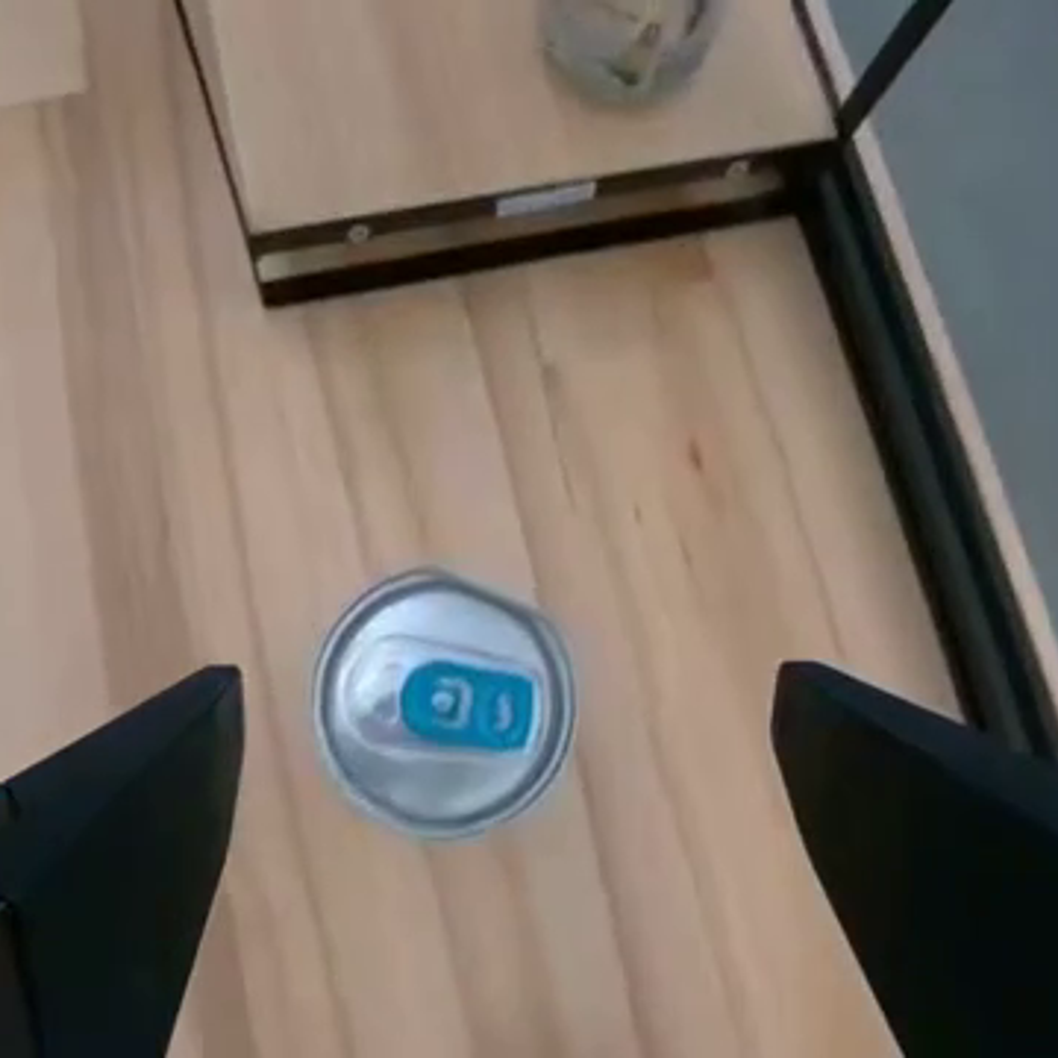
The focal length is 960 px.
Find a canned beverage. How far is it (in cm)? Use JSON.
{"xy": [442, 674], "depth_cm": 18.5}
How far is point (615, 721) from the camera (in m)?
0.317
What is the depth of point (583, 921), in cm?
30.2
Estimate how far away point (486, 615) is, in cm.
19.1
